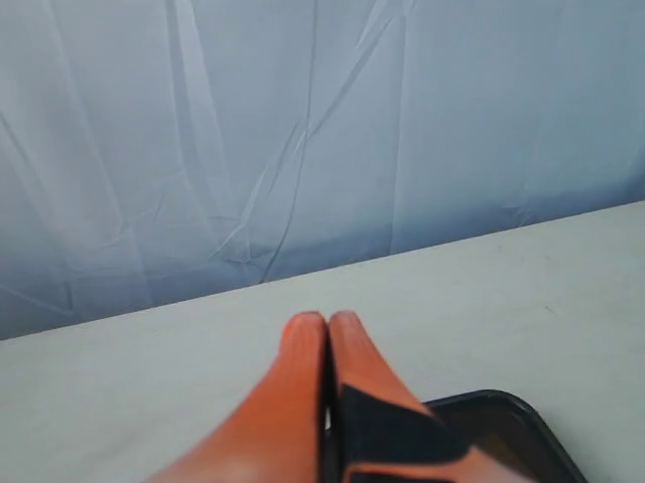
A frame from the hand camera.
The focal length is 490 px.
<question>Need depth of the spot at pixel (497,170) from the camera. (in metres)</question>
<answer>0.832 metres</answer>
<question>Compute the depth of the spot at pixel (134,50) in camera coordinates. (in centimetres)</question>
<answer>57.5 centimetres</answer>
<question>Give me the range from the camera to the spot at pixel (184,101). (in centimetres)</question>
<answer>62.3 centimetres</answer>
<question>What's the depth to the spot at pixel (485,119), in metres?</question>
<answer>0.767 metres</answer>
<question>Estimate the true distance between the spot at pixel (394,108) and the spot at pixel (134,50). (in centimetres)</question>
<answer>35.0 centimetres</answer>
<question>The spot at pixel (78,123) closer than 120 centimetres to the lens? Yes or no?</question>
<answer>yes</answer>
